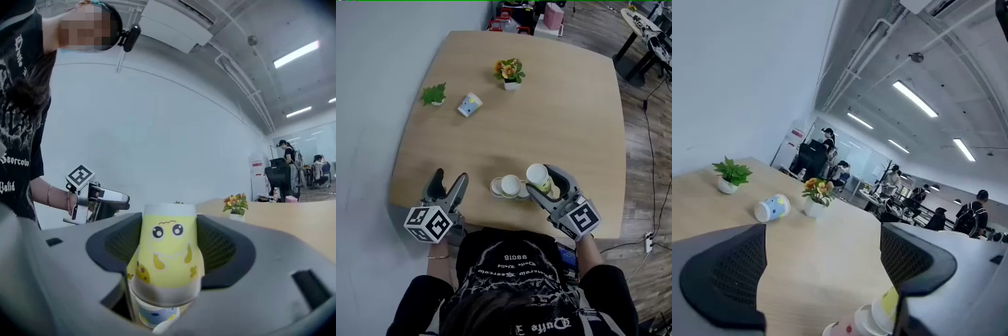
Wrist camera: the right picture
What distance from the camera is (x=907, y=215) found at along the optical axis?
1959 millimetres

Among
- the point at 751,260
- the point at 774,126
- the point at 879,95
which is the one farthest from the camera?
the point at 879,95

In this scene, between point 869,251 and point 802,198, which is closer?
point 869,251

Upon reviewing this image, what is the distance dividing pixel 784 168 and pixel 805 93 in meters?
1.235

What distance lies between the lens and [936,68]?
2.297 m

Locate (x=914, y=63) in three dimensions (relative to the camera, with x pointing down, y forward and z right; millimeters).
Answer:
(-2311, 2487, 1764)

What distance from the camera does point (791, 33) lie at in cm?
49.8

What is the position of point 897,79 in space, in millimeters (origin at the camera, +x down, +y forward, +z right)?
(-2390, 3271, 1627)

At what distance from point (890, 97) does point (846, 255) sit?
494.7 centimetres

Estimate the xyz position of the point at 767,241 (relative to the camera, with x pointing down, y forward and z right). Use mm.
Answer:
(178, 287, -166)

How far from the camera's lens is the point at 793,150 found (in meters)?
2.243

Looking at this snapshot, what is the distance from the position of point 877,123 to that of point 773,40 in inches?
229.86

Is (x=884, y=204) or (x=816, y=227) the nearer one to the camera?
(x=816, y=227)

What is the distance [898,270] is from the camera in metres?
0.070

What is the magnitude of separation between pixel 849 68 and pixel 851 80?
0.391 meters

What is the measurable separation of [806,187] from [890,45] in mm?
3453

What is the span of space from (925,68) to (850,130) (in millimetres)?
3447

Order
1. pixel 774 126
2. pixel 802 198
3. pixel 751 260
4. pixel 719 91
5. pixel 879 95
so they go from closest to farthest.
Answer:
pixel 751 260, pixel 719 91, pixel 802 198, pixel 774 126, pixel 879 95

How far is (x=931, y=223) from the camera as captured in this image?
2.817m

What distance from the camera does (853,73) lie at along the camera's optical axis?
252.9 centimetres

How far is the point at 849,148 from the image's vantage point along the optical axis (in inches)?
217.34

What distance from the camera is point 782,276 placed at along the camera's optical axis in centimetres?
22.1

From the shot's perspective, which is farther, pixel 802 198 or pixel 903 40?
pixel 903 40
